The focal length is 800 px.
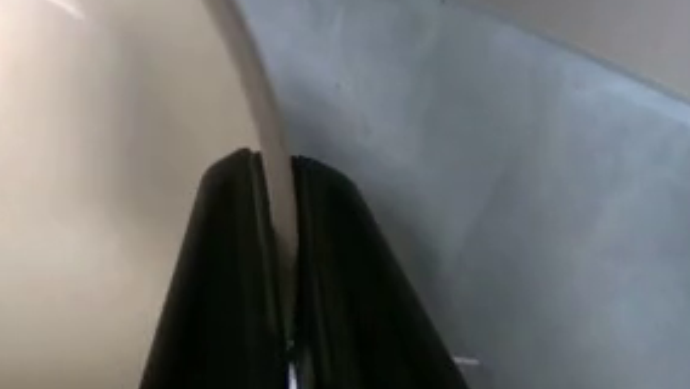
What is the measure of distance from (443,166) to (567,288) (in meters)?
0.129

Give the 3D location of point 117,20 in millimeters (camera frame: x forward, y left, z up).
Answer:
(158, 47, 36)

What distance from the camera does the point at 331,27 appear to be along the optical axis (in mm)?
648

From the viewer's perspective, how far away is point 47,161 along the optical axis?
17.5 centimetres

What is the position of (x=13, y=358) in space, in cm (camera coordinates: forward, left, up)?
(17.2, 7.6, -3.7)

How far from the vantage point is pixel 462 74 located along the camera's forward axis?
2.094 ft

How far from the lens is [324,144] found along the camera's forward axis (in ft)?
2.131

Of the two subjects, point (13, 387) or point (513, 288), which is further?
point (513, 288)

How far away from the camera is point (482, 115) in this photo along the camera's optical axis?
637mm

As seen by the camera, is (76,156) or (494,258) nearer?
(76,156)

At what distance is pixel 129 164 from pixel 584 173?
0.510 meters

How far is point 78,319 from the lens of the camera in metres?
0.174

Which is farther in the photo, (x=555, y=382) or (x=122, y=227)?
(x=555, y=382)

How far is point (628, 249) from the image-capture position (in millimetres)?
626

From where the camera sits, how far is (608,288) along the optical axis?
627 mm

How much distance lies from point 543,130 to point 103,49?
0.510 meters

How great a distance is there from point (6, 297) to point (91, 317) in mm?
22

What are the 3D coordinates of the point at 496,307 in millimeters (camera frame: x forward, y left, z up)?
(635, -113, -87)

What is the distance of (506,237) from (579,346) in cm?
9.7

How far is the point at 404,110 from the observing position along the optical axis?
0.643 meters
